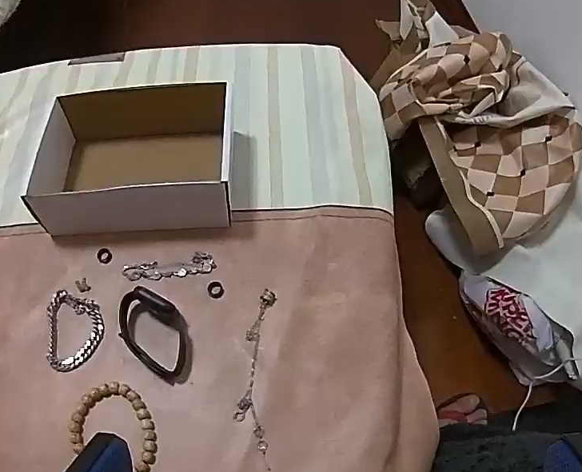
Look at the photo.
Prompt: camera distance: point 292,224 less than point 441,124?
Response: yes

Prompt: Which is farther away in this picture, point 540,323 or point 158,246?
Response: point 540,323

Prompt: Depth of point 189,160 from the viewer, in mm? Number only.
Response: 469

Prompt: Looking at this photo, would you say point 341,137 is nearer to the camera than point 466,42?
Response: yes

Prompt: distance point 341,137 and point 540,323
Use mm. Number only.
Response: 432

